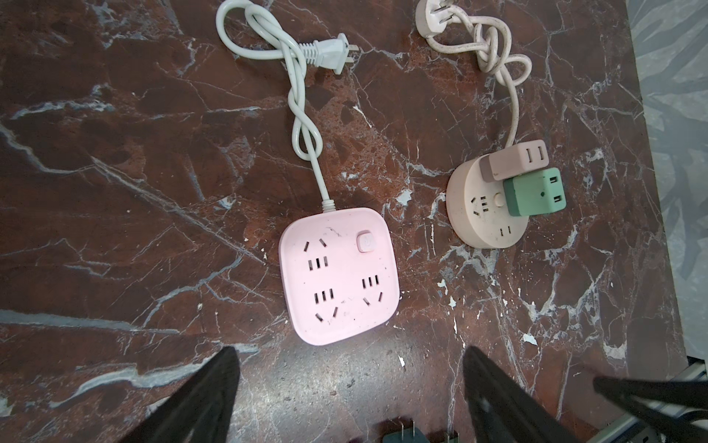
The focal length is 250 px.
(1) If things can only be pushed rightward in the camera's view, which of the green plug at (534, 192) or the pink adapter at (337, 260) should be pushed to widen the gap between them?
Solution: The green plug.
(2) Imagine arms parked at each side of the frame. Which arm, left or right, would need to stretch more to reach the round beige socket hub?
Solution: Left.
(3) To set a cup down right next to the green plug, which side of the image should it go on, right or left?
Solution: Right.
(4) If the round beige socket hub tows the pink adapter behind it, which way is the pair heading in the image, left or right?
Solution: Right.
